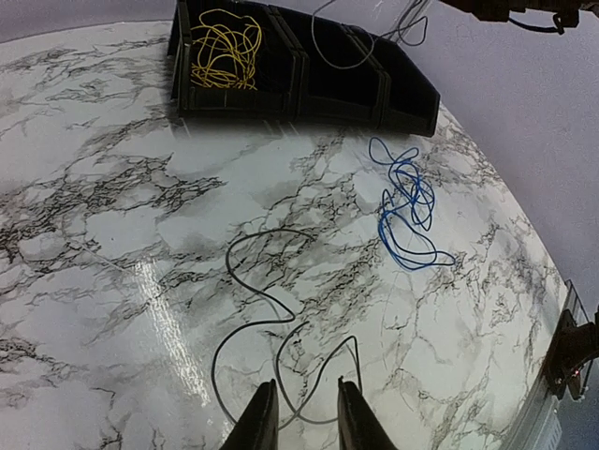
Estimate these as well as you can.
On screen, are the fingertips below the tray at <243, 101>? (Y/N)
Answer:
Y.
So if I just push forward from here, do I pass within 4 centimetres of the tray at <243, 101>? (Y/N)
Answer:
N.
